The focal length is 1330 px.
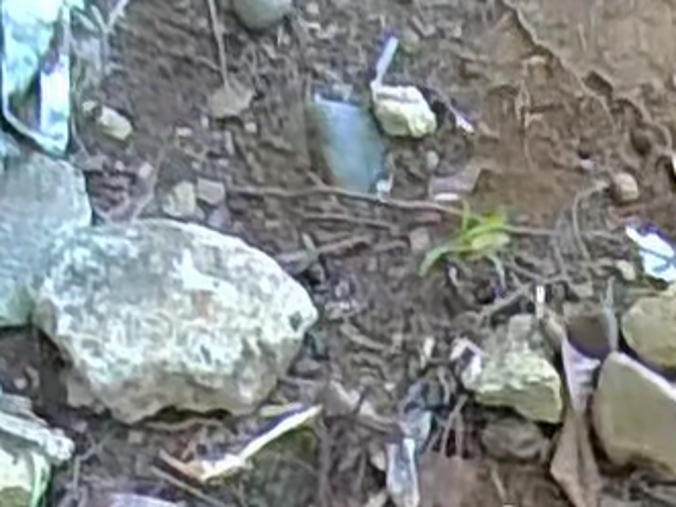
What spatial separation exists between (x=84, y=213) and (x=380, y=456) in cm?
19.1

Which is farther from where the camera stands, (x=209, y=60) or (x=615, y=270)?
(x=209, y=60)

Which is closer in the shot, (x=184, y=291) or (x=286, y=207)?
(x=184, y=291)

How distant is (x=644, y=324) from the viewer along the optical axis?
24.01 inches

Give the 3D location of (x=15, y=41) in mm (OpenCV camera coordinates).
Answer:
(-169, -111, 718)

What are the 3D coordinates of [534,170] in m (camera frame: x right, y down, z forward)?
(0.104, -0.044, 0.703)

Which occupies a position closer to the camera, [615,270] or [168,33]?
[615,270]

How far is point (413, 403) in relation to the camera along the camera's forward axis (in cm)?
61.6

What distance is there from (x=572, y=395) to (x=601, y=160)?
0.508 ft

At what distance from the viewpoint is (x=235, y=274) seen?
0.629m

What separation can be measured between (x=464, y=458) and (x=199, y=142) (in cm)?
25.4

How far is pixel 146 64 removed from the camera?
0.780m

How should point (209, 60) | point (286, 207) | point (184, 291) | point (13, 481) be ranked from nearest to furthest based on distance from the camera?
point (13, 481)
point (184, 291)
point (286, 207)
point (209, 60)

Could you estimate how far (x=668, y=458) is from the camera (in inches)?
22.36

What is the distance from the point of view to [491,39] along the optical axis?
2.505ft

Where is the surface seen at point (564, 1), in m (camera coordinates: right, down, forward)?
(0.134, -0.149, 0.790)

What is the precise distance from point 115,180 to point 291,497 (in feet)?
0.713

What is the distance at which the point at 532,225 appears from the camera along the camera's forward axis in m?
0.680

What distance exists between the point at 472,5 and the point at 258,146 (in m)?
0.157

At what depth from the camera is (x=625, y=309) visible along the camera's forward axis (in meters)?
0.632

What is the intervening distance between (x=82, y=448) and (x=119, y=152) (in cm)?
20.1

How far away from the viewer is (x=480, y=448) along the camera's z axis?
0.596 m

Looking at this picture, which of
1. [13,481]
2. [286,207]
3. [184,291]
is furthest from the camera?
[286,207]
